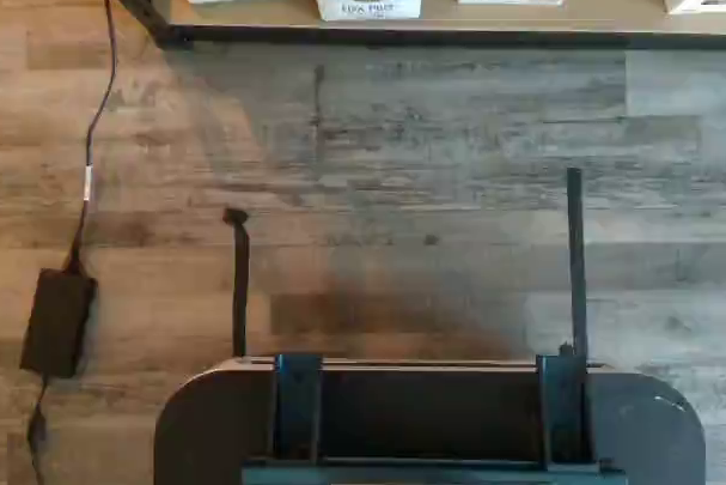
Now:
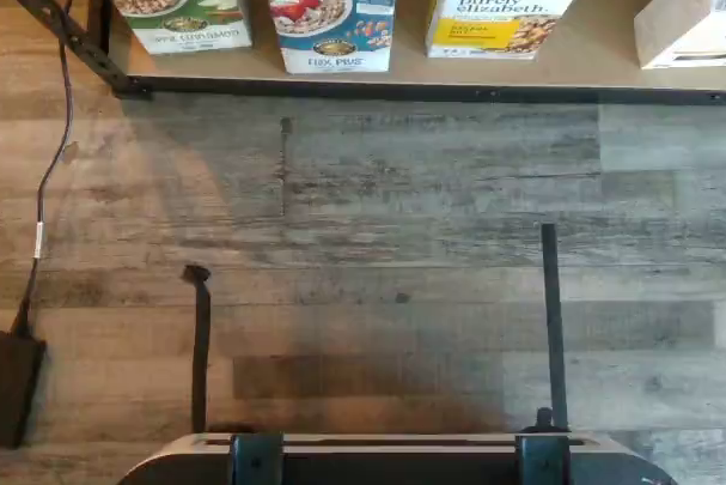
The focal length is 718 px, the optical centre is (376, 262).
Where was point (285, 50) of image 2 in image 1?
out of view
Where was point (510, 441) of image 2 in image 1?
[531, 364]
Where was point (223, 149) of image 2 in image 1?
[259, 96]
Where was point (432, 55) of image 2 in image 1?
[462, 1]
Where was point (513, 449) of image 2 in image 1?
[534, 369]
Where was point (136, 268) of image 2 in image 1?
[179, 211]
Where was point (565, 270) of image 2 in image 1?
[588, 212]
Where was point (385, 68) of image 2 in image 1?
[416, 14]
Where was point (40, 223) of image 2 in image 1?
[88, 167]
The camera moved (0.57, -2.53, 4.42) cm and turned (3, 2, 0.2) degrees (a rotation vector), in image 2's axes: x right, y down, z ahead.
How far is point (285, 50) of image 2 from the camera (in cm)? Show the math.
Match in image 1: out of view, so can't triangulate
Estimated depth ≈ 80.9 cm
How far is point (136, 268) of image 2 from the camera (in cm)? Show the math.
Match in image 1: (179, 211)
Lens distortion: small
Without the rotation = (179, 211) rotated by (-3, -2, -0.2) degrees = (152, 249)
Shift in y = 249 - 268 = -19 px
Pixels from centre = 249 - 262 = -13 px
Depth = (focal length · move down - pixels from centre · move ahead) / shift = (718 · (-2.53) - (-13) · 4.42) / (-19) = (-1816.54 - (-57.46)) / (-19) = -1759.08 / (-19) = 92.6 cm
